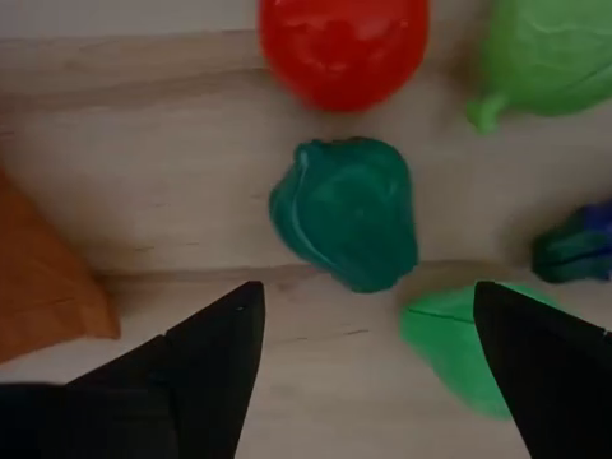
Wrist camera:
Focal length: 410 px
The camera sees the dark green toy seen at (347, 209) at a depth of 0.13 metres.
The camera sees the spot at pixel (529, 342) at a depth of 0.08 metres.
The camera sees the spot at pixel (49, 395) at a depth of 0.04 metres.
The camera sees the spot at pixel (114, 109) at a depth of 0.16 metres.
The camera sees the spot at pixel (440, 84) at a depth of 0.15 metres.
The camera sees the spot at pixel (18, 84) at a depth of 0.16 metres.
